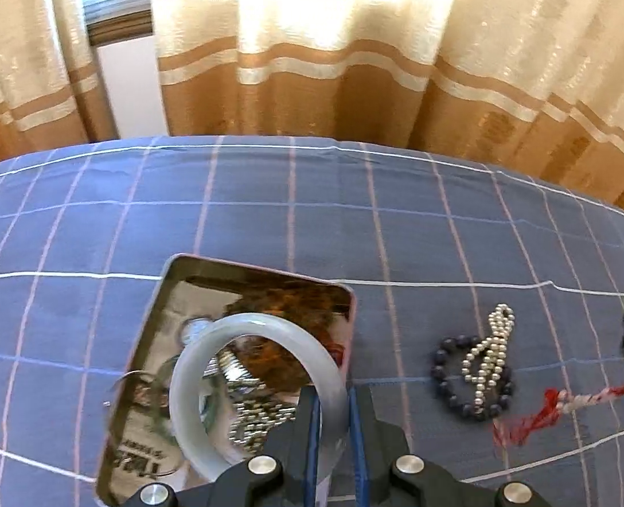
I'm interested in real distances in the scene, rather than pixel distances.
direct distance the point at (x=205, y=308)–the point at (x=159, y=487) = 23.1 centimeters.
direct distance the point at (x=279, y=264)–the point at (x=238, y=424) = 14.6 centimeters.
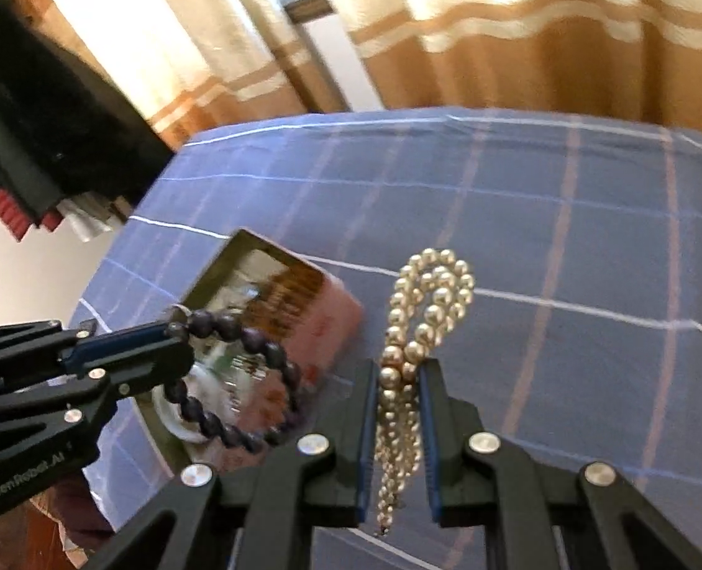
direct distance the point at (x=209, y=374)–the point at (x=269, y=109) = 74.3 centimeters.
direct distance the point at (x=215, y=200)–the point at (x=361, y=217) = 25.1 centimeters.
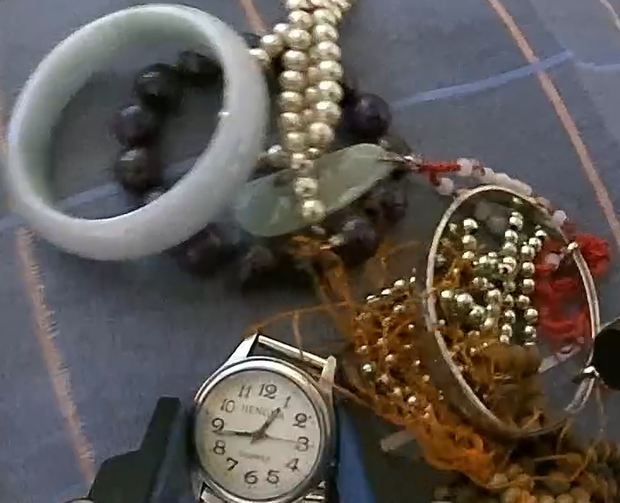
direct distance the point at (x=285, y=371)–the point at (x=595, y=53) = 18.7 centimeters.
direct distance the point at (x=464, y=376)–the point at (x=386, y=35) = 11.4 centimeters.
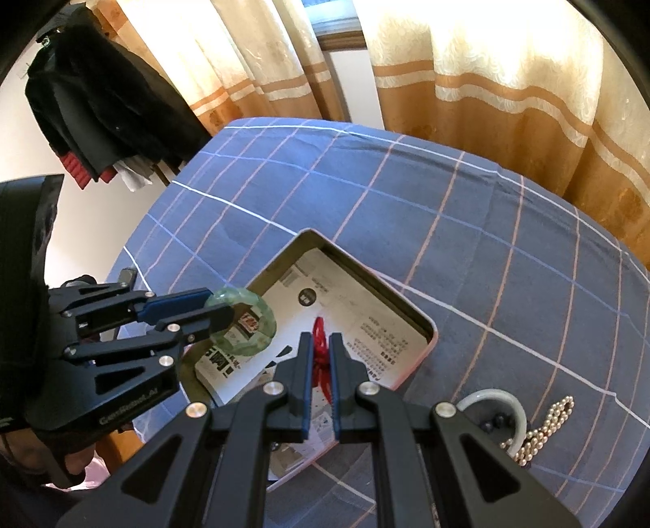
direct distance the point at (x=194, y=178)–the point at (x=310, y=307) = 37.9 centimeters.
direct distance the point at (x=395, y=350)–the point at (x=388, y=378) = 2.5 centimeters.
